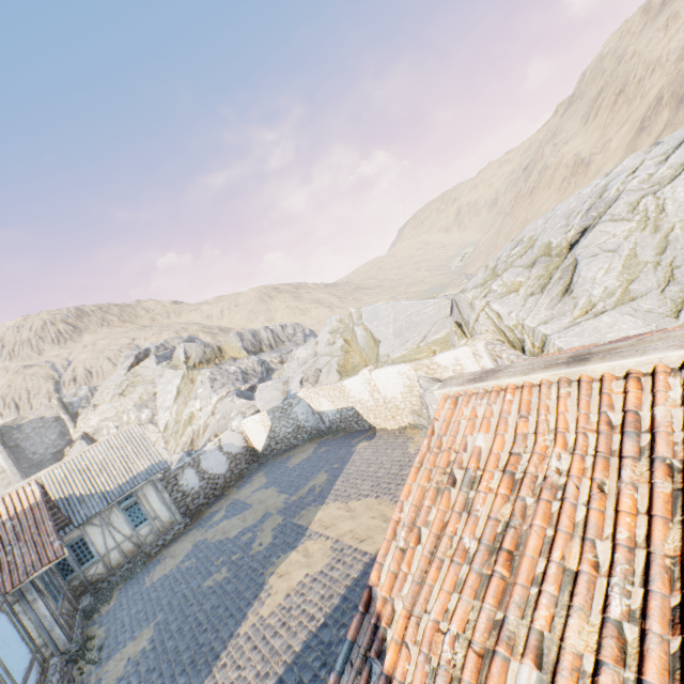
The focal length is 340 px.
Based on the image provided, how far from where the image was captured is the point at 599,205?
12211mm

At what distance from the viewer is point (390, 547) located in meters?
3.49

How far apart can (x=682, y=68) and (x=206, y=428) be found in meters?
68.3

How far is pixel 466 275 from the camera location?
7725 centimetres

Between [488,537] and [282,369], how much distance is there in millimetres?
37755

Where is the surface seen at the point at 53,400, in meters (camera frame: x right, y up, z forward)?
(-37.66, -7.62, 44.72)

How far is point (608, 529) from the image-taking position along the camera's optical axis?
2320 mm

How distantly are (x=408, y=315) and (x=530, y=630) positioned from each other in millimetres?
19127

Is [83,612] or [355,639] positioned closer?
[355,639]

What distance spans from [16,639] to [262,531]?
7.34 m

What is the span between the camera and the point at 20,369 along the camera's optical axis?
78.7 meters

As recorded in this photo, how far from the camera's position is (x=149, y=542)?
58.5 ft

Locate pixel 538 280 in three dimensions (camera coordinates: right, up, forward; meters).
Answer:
(6.79, 2.13, 11.84)

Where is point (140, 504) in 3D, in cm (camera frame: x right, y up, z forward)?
(-1061, -859, 1802)

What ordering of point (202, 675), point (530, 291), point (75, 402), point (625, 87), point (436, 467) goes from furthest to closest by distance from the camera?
point (625, 87)
point (75, 402)
point (530, 291)
point (202, 675)
point (436, 467)

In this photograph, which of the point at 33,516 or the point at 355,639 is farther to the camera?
the point at 33,516

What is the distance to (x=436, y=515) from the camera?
333cm

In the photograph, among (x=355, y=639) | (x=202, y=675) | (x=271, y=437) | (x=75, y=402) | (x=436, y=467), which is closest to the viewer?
(x=355, y=639)

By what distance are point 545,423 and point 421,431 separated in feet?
40.4

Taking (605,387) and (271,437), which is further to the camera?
(271,437)

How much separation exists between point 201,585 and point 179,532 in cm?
736

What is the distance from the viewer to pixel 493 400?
3.90 m

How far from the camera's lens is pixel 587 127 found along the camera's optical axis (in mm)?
67688
